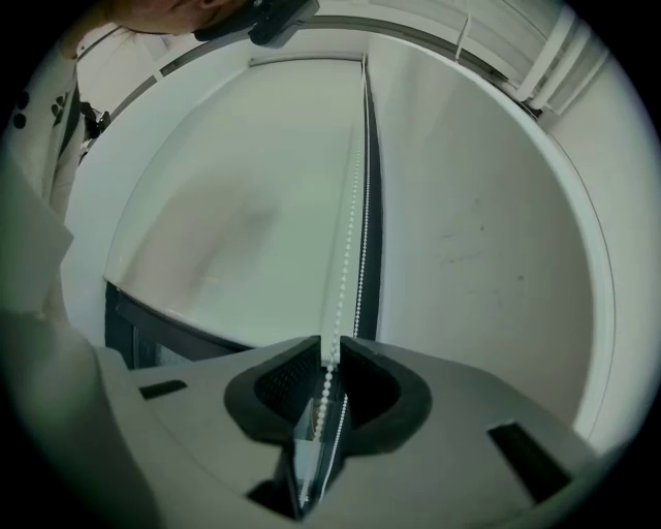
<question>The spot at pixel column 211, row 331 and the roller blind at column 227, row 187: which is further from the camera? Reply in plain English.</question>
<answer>Between the spot at pixel column 211, row 331 and the roller blind at column 227, row 187, the greater distance from the camera belongs to the roller blind at column 227, row 187.</answer>
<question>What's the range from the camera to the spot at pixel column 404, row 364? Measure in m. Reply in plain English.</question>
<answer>The estimated depth of the spot at pixel column 404, row 364 from the camera is 0.063 m.</answer>
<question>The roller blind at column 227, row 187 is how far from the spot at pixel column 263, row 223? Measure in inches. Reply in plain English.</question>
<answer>The 3D distance between the spot at pixel column 263, row 223 and the roller blind at column 227, row 187 comes to 4.8 in.</answer>
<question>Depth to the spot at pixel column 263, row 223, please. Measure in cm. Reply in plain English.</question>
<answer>The distance between the lens and the spot at pixel column 263, row 223 is 23.4 cm.</answer>
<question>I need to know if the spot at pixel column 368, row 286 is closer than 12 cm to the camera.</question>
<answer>No.</answer>
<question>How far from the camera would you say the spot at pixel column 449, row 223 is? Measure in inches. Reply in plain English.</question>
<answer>The range from the camera to the spot at pixel column 449, row 223 is 3.6 in.</answer>
